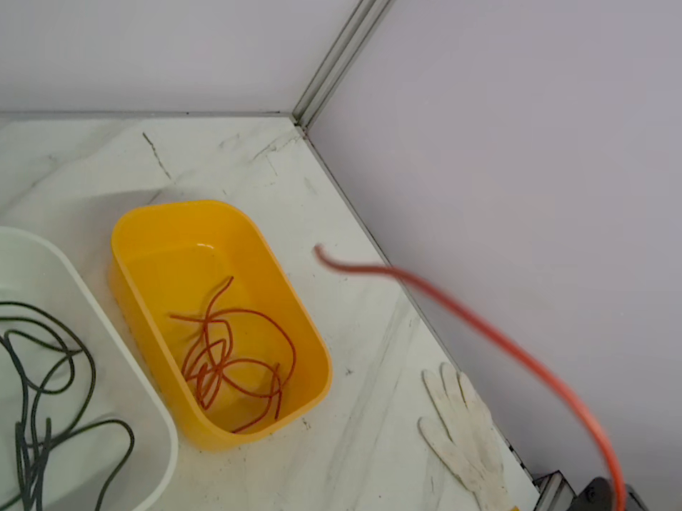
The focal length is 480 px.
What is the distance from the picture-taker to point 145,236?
20.64 inches

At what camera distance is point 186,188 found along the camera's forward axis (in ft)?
2.080

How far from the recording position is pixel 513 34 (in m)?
0.654

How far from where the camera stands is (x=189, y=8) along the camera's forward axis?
59.9 centimetres

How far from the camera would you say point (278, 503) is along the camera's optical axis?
476 millimetres

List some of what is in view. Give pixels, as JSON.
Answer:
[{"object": "orange-red cable", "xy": [525, 357]}]

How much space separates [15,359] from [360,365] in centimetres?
36.9

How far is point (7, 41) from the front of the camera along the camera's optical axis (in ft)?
1.682

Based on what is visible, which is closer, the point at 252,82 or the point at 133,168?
the point at 133,168

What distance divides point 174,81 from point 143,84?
0.043 metres

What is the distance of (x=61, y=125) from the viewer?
583mm

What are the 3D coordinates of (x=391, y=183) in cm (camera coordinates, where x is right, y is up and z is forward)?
(9.1, 11.5, 83.5)

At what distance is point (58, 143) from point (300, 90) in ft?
1.361

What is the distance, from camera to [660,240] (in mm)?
586

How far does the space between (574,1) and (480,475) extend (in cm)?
59.3

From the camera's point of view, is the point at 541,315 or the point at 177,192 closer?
the point at 177,192

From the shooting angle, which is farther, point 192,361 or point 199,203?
point 199,203

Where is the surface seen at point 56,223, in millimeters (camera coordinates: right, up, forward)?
(-282, 29, 515)
